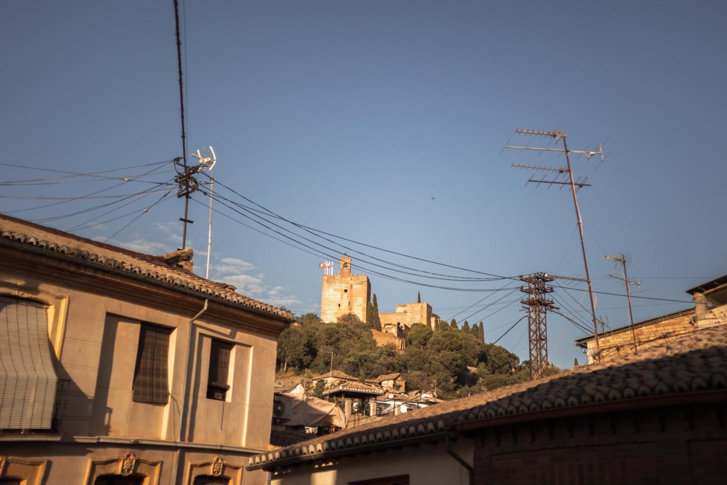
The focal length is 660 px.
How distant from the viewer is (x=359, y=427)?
16060 mm

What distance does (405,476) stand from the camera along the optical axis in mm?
12161

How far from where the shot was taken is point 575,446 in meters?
9.09

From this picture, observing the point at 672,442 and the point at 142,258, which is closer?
the point at 672,442

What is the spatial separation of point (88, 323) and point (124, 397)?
171cm

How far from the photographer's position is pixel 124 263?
14116mm

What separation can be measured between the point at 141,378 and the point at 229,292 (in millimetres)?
3063

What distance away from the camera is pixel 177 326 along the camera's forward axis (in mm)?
15249

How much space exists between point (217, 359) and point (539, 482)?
29.8 feet

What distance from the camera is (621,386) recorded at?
843 centimetres

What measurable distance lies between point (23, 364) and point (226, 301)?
15.7 ft

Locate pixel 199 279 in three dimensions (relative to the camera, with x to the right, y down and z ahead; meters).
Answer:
(-4.29, 0.98, 17.40)

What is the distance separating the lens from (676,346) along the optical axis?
10945 mm

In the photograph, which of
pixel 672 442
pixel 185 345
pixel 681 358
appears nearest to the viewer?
pixel 672 442

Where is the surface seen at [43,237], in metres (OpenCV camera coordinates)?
(-6.85, -0.10, 14.25)

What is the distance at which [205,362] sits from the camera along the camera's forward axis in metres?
15.7

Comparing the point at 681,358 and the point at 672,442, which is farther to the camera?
the point at 681,358

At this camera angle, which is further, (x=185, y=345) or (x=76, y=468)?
(x=185, y=345)

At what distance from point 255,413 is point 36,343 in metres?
5.75

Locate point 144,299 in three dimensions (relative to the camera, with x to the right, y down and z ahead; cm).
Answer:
(-483, 126, 1468)

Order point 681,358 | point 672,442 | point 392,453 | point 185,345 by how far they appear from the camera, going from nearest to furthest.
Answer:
1. point 672,442
2. point 681,358
3. point 392,453
4. point 185,345

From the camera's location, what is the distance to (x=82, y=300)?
44.5 feet

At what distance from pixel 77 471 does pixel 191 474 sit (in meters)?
2.71
